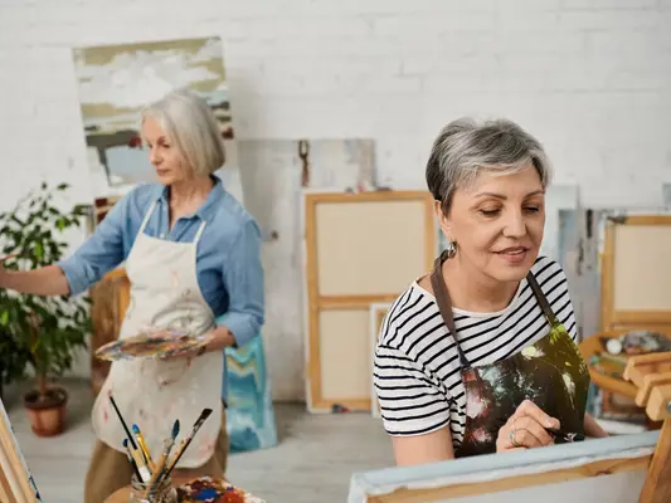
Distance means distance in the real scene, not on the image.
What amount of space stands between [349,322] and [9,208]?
6.14ft

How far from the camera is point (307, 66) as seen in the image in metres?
3.80

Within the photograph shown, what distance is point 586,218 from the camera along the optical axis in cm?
381

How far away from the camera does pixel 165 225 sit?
2.32 meters

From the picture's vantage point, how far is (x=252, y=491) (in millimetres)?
3245

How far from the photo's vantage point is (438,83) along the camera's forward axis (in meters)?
3.79

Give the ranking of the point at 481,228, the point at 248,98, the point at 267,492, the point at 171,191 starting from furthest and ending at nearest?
the point at 248,98
the point at 267,492
the point at 171,191
the point at 481,228

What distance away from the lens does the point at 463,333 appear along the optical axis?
138 centimetres

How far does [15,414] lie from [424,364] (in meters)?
3.25

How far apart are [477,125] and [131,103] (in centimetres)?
268

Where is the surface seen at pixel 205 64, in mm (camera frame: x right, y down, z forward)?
(-595, -858, 3598)

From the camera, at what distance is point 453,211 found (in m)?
1.34

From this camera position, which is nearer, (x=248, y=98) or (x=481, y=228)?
(x=481, y=228)

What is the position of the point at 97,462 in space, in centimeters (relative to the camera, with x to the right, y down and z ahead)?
(-69, 61, 226)

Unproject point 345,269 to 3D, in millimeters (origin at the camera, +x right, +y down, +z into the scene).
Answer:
(50, 90, 3890)

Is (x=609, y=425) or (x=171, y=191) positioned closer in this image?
(x=171, y=191)

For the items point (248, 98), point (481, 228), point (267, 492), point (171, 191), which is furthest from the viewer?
point (248, 98)

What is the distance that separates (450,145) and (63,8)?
3.10 metres

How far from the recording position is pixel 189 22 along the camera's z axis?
149 inches

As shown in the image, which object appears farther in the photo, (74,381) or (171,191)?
(74,381)

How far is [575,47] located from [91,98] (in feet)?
7.55

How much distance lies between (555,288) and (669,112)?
2640 millimetres

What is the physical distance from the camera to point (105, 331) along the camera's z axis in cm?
396
